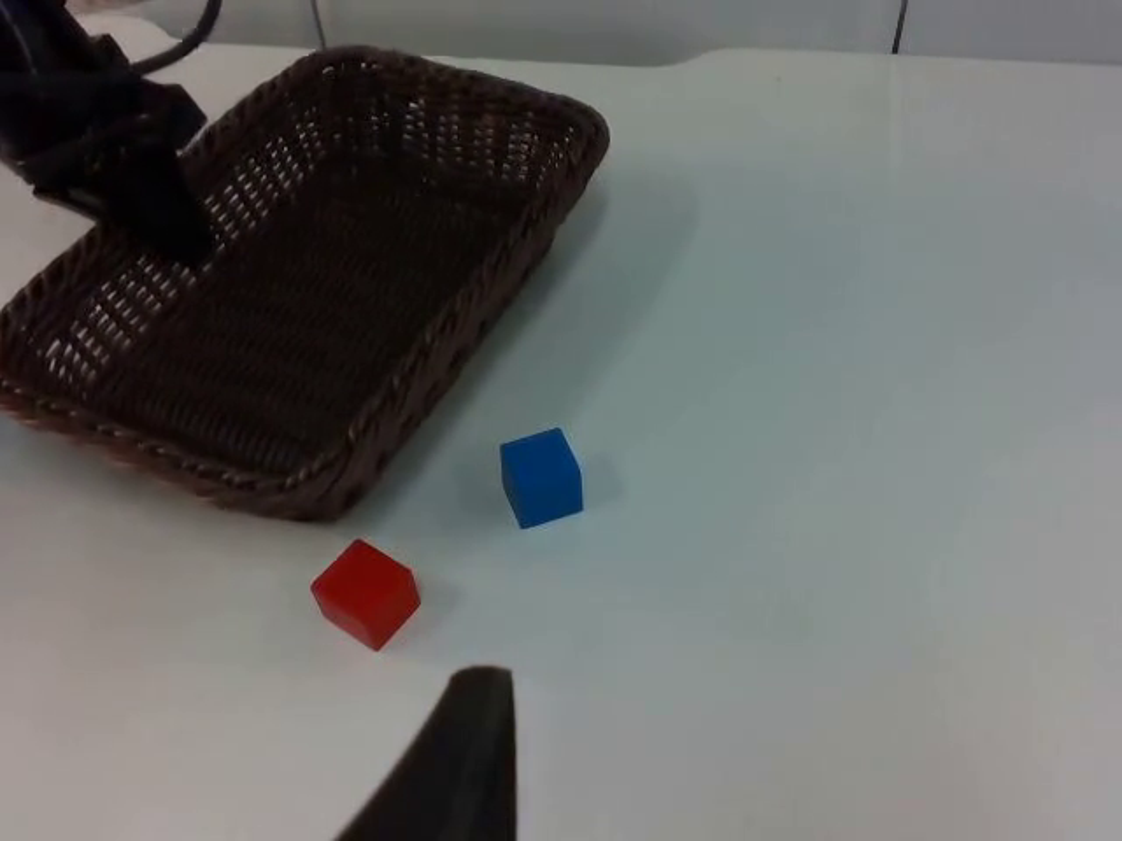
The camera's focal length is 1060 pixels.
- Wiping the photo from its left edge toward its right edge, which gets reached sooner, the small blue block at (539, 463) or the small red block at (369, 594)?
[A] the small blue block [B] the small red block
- [B]
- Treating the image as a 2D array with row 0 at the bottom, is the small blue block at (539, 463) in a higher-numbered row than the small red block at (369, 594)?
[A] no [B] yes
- [B]
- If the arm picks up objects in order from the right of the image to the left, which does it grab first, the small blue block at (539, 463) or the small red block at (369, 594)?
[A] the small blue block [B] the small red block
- [A]
